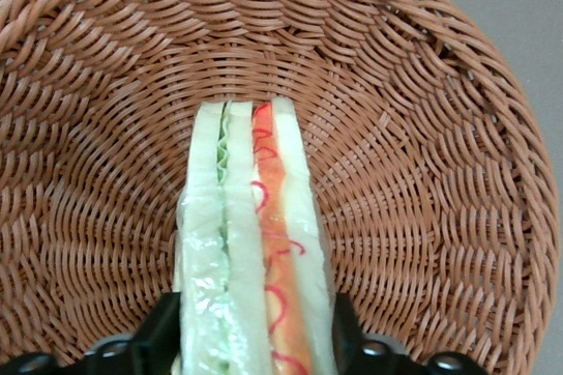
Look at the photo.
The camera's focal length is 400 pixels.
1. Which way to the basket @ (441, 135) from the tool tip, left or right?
right
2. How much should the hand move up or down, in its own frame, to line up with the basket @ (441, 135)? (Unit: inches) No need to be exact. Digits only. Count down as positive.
-3
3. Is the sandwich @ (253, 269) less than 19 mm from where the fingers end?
No
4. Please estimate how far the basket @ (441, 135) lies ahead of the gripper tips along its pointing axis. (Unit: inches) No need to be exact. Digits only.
2
